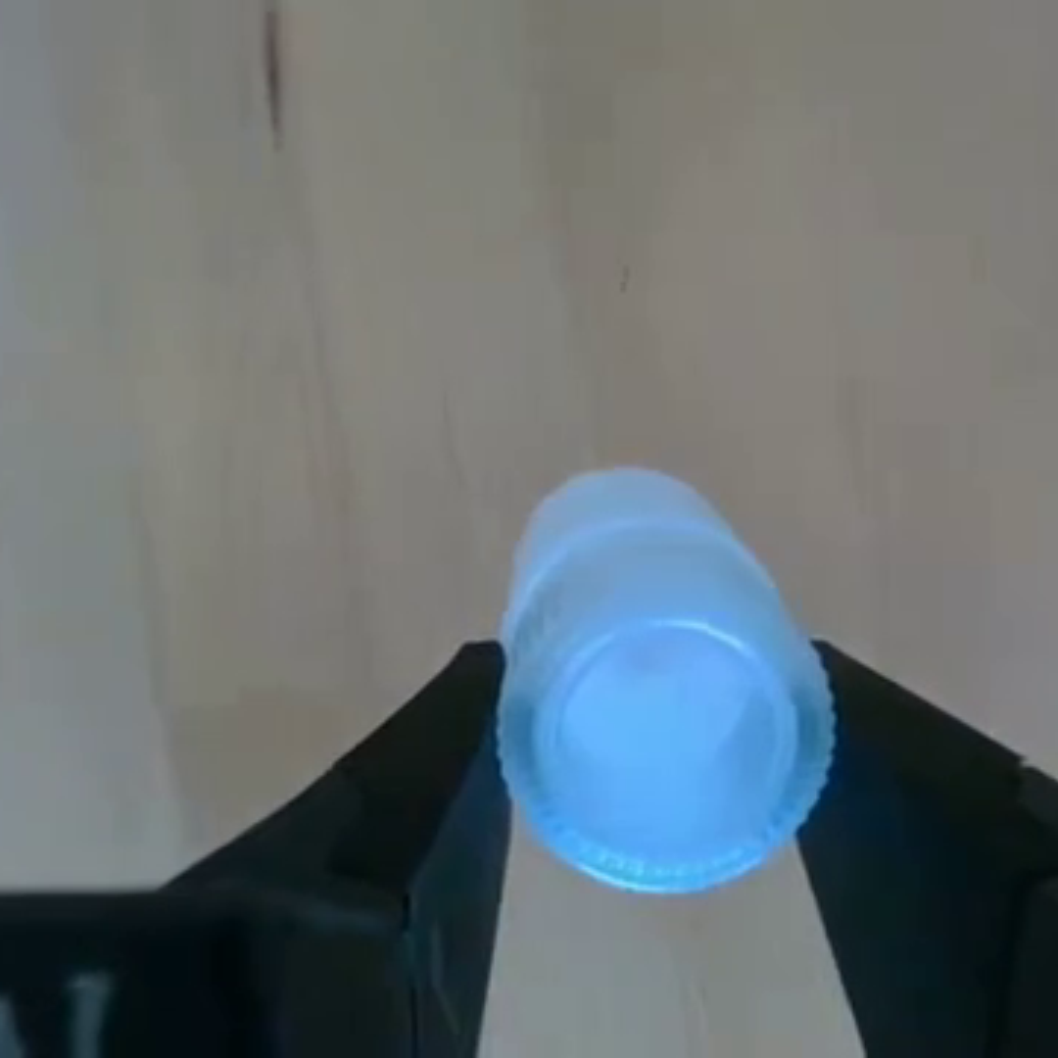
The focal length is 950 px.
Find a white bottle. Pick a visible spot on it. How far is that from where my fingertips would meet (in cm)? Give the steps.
Where the fingertips would meet: pixel (657, 683), depth ≈ 10.9 cm
White bottle: pixel (668, 715), depth ≈ 8.6 cm
Ahead = object depth - fingertip depth = 8.6 - 10.9 = -2.3 cm
Right of the fingertips ≈ -0.1 cm
Down from the fingertips ≈ -0.1 cm
Distance = √(ahead² + right² + down²) = √((-2.3)² + (-0.1)² + (-0.1)²) = 2.3 cm
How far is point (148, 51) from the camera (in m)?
0.20
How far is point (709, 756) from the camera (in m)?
0.09
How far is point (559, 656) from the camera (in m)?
0.09
